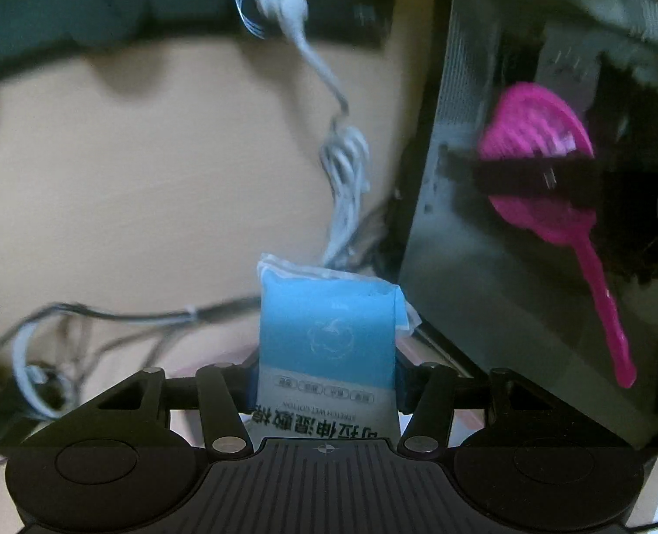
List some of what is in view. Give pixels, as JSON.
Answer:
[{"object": "pink scoop", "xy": [530, 122]}]

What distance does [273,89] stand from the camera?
23.8 cm

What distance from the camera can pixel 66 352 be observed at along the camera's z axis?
0.216 metres

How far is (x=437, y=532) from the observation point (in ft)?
0.119

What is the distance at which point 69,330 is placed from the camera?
0.211 m

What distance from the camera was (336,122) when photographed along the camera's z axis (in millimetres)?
280

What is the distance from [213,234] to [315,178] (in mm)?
107

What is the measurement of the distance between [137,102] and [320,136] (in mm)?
161

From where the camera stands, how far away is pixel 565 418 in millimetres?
58

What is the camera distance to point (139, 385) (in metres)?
0.083

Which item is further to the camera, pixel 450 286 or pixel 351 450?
pixel 450 286

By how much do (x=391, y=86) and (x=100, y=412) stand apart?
0.337 meters

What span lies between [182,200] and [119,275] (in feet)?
0.262

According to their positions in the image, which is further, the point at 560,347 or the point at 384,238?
the point at 384,238

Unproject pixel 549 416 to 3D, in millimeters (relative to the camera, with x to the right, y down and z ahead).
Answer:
(53, 35, 60)

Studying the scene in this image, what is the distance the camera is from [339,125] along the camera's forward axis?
0.925 ft

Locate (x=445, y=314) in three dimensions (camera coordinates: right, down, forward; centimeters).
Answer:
(10.9, 4.4, 29.4)

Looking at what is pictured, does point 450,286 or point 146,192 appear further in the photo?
point 450,286
